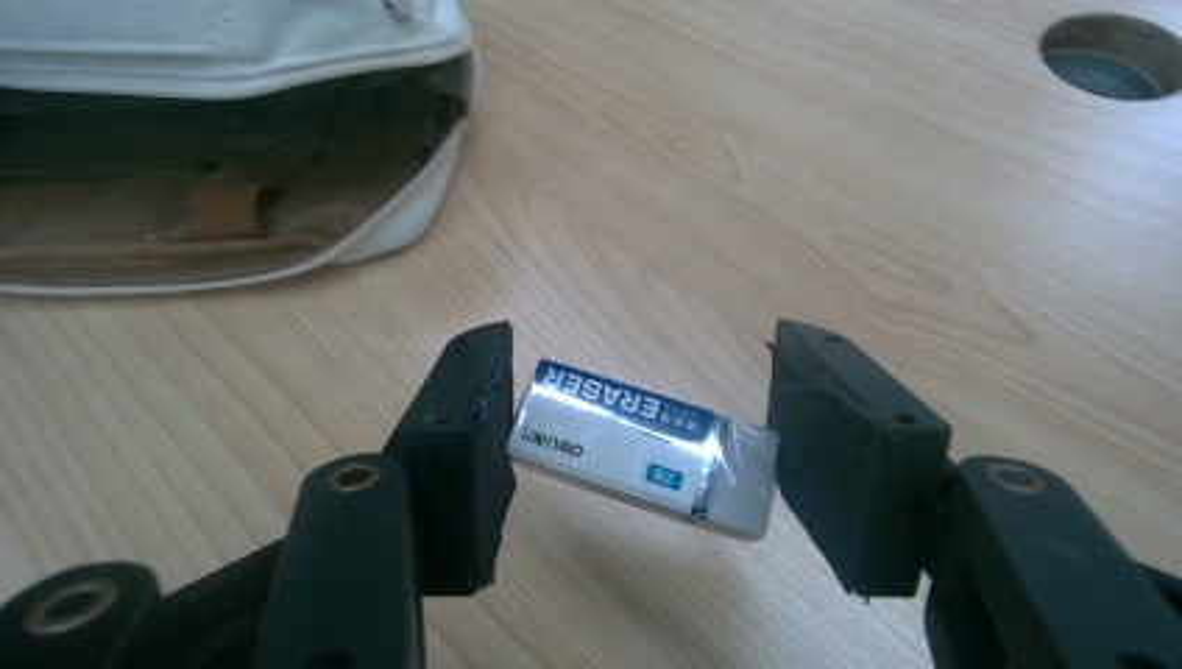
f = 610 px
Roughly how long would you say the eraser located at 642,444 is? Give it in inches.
1.4
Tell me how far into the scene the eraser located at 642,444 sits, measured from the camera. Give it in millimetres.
81
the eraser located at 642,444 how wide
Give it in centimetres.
1.5
